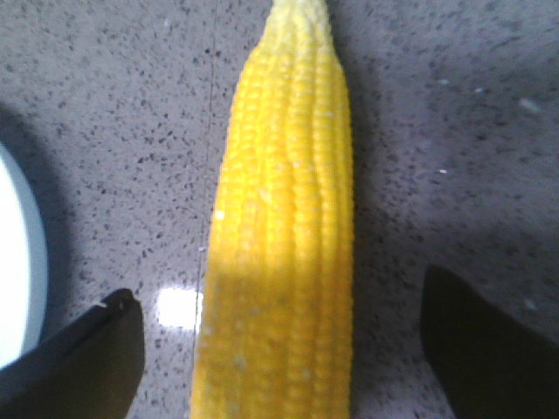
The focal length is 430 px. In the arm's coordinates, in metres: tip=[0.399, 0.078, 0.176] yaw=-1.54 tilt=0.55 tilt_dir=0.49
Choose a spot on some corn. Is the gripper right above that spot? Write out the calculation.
Corn: pixel (274, 344)
Going straight down, the gripper lands at: (295, 313)
Offset right in the image ≈ -0.006 m
Offset up in the image ≈ -0.009 m
Image right, in the arm's axes = (cos(yaw), sin(yaw)) = (cos(-1.54), sin(-1.54)) = (0.031, -1.000)
Image up, in the arm's axes = (-sin(yaw), cos(yaw)) = (1.000, 0.031)
Move = offset right × image right + offset up × image up = -0.006 × (0.031, -1.000) + (-0.009) × (1.000, 0.031) = (-0.009, 0.006) m
New position = tip + move = (0.399, 0.078) + (-0.009, 0.006) = (0.390, 0.084) m
Distance to move = √((-0.009)² + 0.006²) = 0.011 m
Lined up (within 0.02 m)? 0.011 < 0.02, so yes
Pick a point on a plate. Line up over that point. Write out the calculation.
Plate: pixel (22, 235)
Going straight down, the gripper lands at: (295, 313)
Offset right in the image ≈ -0.121 m
Offset up in the image ≈ 0.028 m
Image right, in the arm's axes = (cos(yaw), sin(yaw)) = (cos(-1.54), sin(-1.54)) = (0.031, -1.000)
Image up, in the arm's axes = (-sin(yaw), cos(yaw)) = (1.000, 0.031)
Move = offset right × image right + offset up × image up = -0.121 × (0.031, -1.000) + 0.028 × (1.000, 0.031) = (0.024, 0.122) m
New position = tip + move = (0.399, 0.078) + (0.024, 0.122) = (0.423, 0.200) m
Distance to move = √(0.024² + 0.122²) = 0.124 m
Lined up to begin with (within 0.02 m)? 0.124 ≥ 0.02, so no
